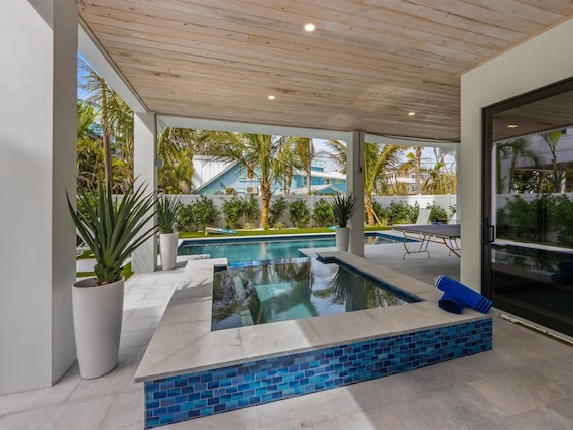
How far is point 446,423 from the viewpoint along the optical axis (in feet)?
5.55

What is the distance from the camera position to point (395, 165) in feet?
40.6

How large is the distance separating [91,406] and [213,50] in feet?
11.2

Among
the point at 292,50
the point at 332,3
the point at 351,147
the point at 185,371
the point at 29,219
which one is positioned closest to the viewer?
the point at 185,371

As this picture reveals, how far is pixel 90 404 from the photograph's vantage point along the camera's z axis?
195 centimetres

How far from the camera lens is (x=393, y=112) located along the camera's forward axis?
5.47 meters

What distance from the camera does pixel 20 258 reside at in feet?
6.83

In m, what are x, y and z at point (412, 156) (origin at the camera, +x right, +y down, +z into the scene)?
(7.00, -3.22, 15.97)

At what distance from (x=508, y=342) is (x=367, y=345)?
5.12 feet

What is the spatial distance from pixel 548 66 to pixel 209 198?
10.4m

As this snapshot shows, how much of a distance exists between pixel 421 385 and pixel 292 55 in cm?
347

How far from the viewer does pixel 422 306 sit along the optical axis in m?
2.71

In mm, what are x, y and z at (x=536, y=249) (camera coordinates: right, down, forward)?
(2777, 386, 3155)

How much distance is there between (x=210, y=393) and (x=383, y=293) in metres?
2.48

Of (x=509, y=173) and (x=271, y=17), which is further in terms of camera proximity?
(x=509, y=173)

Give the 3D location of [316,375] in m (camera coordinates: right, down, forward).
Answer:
(0.21, 1.13, 2.04)

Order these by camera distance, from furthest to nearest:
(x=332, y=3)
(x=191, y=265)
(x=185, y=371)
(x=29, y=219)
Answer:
(x=191, y=265) > (x=332, y=3) > (x=29, y=219) > (x=185, y=371)

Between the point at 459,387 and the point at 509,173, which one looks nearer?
the point at 459,387

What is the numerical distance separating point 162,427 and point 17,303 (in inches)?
53.0

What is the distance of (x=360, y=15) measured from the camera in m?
2.63

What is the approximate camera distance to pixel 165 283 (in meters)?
4.74

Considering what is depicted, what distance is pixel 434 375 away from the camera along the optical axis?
2.18 m

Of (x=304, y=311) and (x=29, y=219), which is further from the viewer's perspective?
(x=304, y=311)
